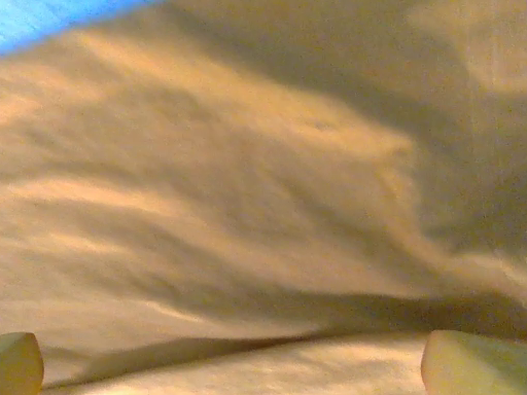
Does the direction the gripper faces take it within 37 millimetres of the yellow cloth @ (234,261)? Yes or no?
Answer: Yes.
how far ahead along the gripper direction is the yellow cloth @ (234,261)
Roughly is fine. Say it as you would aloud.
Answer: Sixty-two millimetres.
